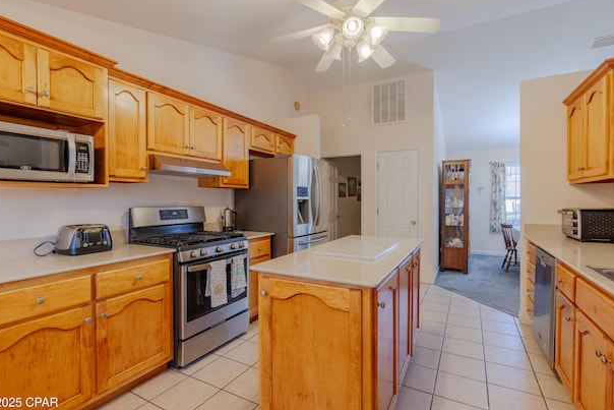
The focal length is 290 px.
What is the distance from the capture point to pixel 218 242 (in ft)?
8.24

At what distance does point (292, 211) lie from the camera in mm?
3289

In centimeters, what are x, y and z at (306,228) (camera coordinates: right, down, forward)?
(0, 28, 353)

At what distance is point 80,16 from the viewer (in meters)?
2.25

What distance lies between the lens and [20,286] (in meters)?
1.48

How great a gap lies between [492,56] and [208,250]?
419 centimetres

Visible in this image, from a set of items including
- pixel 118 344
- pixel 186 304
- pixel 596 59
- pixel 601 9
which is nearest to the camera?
pixel 118 344

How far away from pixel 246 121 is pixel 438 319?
10.1ft

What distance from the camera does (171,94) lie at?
256 cm

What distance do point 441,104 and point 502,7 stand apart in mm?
2534

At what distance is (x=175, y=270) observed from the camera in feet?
7.30

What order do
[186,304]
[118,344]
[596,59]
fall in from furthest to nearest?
[596,59] > [186,304] > [118,344]

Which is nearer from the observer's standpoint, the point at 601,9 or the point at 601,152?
the point at 601,152

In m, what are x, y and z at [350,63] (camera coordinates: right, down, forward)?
(0.63, -2.06, 4.26)

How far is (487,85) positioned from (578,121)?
7.41 feet

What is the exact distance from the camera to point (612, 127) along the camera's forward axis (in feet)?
6.55

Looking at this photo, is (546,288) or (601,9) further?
(601,9)

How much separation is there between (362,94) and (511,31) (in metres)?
2.11

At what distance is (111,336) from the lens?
185 centimetres

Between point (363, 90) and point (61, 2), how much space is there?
388 centimetres

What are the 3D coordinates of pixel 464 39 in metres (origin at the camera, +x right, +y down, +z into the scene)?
(1.90, -2.00, 3.50)

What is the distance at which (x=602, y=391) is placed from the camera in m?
1.32

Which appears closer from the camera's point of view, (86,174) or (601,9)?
(86,174)
